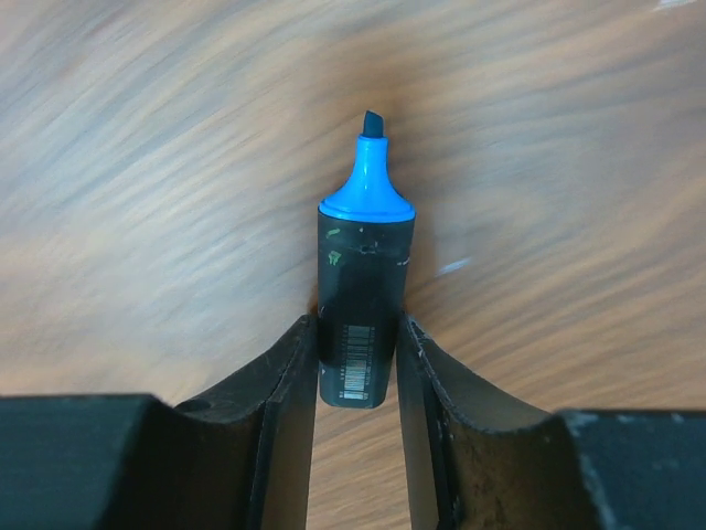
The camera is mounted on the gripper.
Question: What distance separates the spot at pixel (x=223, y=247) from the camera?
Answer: Roughly 14.2 centimetres

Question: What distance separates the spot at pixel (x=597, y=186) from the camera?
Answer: Roughly 12.8 centimetres

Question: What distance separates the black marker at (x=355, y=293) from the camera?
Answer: Roughly 12.7 centimetres

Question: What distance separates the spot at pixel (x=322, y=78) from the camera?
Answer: Roughly 11.8 centimetres

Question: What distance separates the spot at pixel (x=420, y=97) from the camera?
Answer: Roughly 11.9 centimetres

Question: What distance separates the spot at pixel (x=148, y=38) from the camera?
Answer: Roughly 11.5 centimetres

